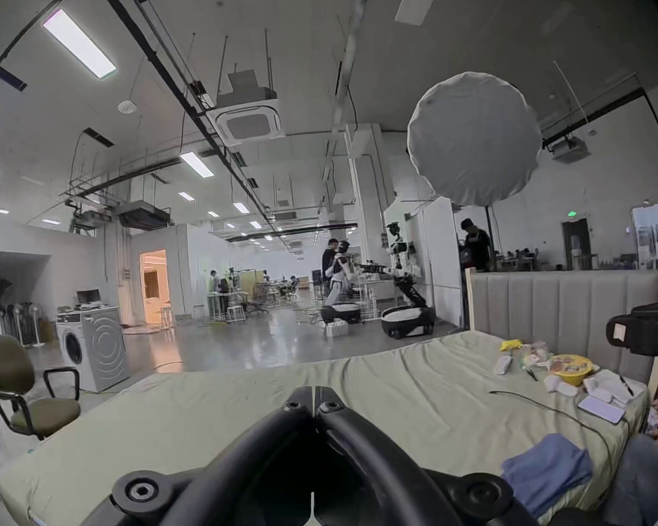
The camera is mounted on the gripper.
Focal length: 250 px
Q: distance between the bed at (211,421) and the surface at (257,101) (m)? Roughly is fine. Leave out the unit.

3.5

Q: distance between the surface at (489,200) and the surface at (329,154) (m)? Roughly is fine. Leave out the unit.

6.9

Q: distance between the surface at (306,64) and the surface at (394,228) (m)? Roughly is fine. Leave out the unit.

4.0

